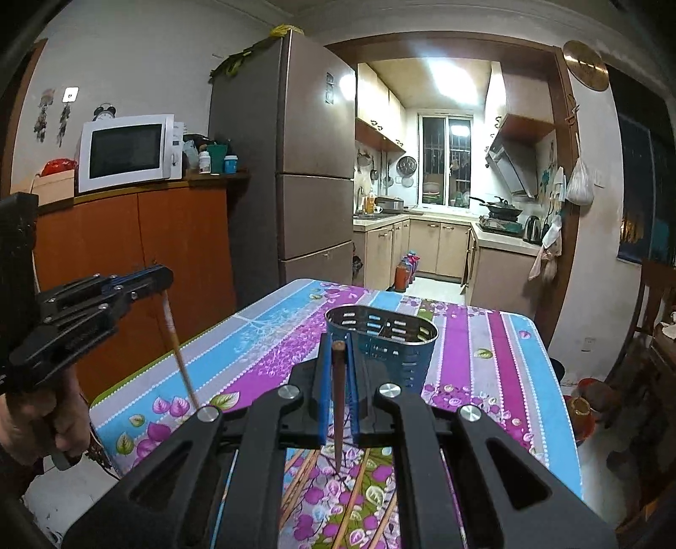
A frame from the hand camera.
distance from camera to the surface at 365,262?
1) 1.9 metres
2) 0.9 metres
1)
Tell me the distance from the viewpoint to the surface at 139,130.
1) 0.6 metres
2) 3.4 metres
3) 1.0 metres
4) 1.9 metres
1)
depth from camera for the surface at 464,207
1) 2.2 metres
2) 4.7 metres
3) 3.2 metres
3)
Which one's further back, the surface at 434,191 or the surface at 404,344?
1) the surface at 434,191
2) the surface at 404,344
1)
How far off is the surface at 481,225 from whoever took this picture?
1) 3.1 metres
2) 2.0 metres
2)
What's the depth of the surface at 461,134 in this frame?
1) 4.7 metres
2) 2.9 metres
2)
